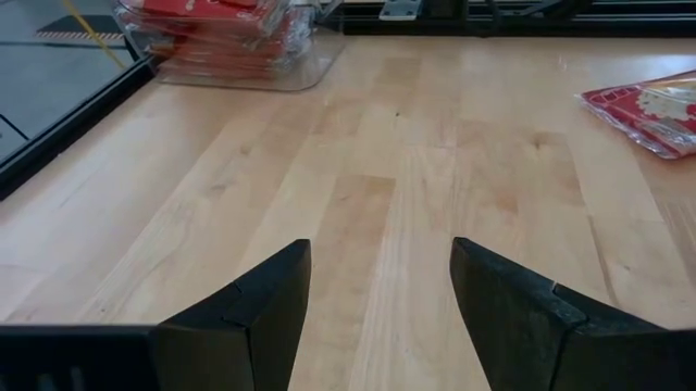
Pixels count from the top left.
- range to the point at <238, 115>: 381 mm
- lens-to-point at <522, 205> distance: 258 mm
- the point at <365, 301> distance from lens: 218 mm
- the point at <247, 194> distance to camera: 294 mm
